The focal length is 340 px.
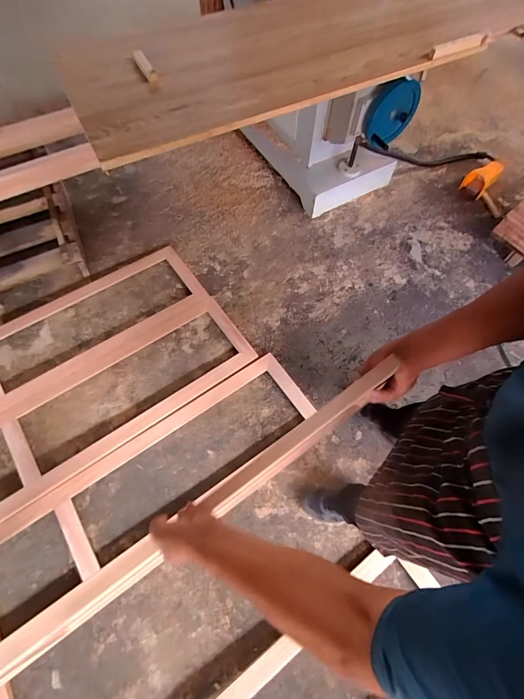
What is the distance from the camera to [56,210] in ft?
5.502

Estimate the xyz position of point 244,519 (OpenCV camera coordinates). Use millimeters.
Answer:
(-64, 617, 1225)

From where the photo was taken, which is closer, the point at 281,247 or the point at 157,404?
the point at 157,404

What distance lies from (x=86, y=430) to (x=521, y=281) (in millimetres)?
1427

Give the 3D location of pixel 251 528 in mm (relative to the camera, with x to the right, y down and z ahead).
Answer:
(-36, 644, 1212)

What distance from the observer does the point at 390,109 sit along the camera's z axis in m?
1.528

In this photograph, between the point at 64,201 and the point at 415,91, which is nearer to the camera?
the point at 415,91

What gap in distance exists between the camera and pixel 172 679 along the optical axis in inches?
41.33

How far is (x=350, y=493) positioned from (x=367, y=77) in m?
1.207

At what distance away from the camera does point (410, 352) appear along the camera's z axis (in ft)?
1.788

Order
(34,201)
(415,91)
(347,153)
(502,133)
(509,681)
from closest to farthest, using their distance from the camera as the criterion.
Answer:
(509,681), (415,91), (34,201), (347,153), (502,133)

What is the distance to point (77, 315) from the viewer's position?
154.4 centimetres

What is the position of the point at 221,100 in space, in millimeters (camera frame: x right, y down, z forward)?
(-102, -624, 845)

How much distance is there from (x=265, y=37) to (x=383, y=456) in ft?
4.636

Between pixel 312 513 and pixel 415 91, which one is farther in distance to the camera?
pixel 415 91

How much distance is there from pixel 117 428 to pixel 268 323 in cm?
78.2

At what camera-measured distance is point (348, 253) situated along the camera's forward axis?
1.771 metres

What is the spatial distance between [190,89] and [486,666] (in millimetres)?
1117

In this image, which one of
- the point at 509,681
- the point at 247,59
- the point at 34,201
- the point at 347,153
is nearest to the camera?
the point at 509,681

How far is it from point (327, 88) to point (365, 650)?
3.610 feet

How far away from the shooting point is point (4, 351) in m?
1.468

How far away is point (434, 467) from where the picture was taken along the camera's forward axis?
642 millimetres

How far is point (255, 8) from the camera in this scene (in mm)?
1014
